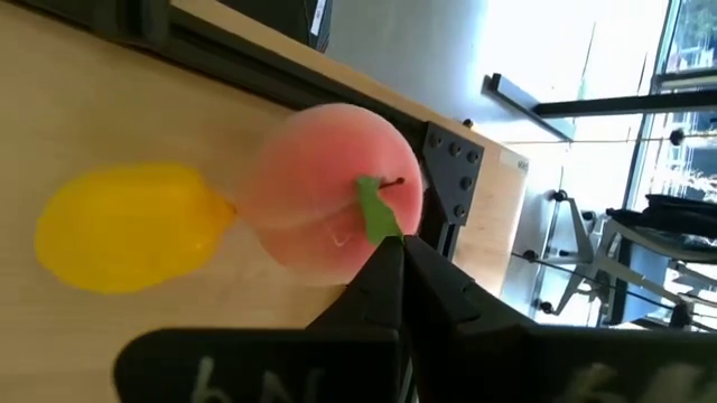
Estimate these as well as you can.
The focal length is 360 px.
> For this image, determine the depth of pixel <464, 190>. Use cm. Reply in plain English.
In camera coordinates, pixel <464, 190> has a depth of 25 centimetres.
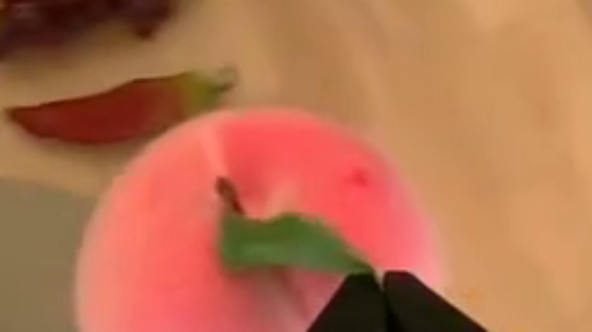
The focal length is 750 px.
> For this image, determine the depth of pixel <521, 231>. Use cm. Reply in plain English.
In camera coordinates, pixel <521, 231> has a depth of 47 centimetres.
